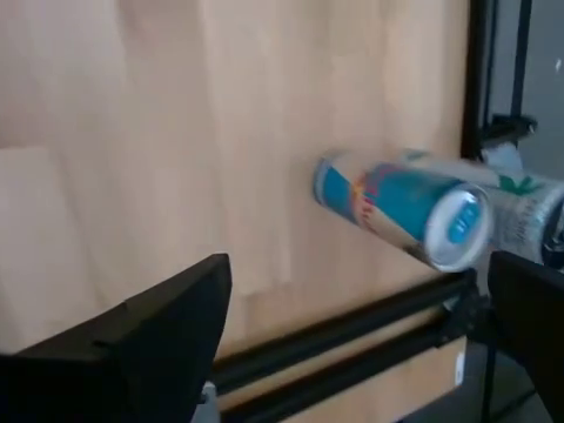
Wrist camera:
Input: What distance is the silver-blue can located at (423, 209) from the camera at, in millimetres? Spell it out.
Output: two hundred thirteen millimetres
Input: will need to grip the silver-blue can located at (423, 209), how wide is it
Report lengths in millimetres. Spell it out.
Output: forty-eight millimetres
